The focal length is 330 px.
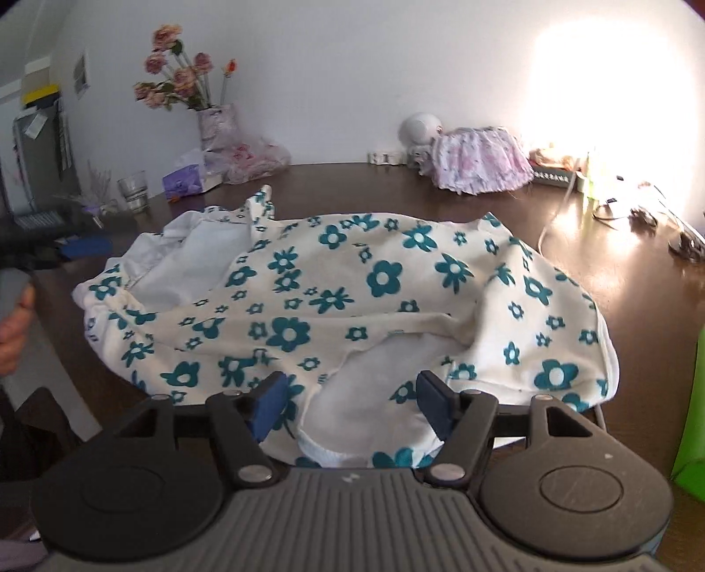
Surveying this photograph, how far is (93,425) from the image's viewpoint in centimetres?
17.0

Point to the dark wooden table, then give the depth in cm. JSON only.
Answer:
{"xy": [625, 286], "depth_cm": 24.5}

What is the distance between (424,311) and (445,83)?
68.2 centimetres

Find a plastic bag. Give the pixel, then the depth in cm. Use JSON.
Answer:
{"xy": [255, 158], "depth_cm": 83.2}

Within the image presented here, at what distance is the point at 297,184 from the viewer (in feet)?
2.283

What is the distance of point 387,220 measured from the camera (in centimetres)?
33.6

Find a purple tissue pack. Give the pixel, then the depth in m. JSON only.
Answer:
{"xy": [183, 182], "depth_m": 0.757}

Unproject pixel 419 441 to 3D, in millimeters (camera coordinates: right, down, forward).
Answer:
(29, 63, 135)

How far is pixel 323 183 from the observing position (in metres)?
0.658

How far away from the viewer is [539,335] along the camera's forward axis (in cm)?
18.8

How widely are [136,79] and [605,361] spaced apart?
1631 millimetres

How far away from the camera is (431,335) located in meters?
0.205

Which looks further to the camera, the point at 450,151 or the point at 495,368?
the point at 450,151

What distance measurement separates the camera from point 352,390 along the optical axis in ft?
0.590

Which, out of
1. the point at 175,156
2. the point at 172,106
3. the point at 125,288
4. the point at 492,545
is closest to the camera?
the point at 492,545

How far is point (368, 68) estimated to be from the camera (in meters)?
0.686

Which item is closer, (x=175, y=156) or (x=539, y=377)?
(x=539, y=377)

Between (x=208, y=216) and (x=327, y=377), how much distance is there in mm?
369

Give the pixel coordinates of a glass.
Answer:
(131,188)

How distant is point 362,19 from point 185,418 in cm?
91.6

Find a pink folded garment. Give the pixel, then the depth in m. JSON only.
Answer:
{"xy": [480, 160], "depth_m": 0.464}

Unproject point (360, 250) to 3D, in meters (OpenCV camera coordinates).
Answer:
(0.005, -0.042, 0.273)
